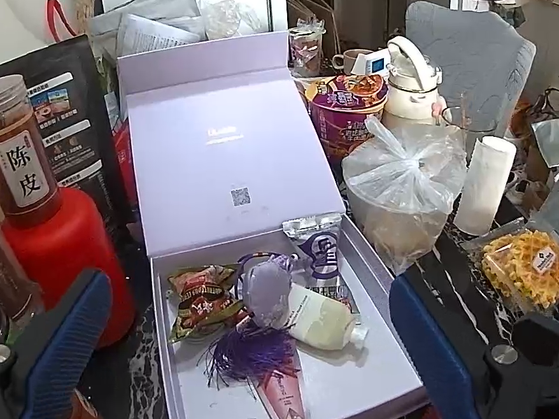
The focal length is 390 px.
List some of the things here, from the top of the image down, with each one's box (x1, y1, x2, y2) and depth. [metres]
1. clear plastic bag: [342, 117, 467, 273], 0.402 m
2. white paper roll: [453, 136, 516, 235], 0.390 m
3. red plastic bottle: [2, 187, 135, 348], 0.288 m
4. white tube: [281, 285, 368, 351], 0.345 m
5. purple tassel: [206, 318, 295, 385], 0.327 m

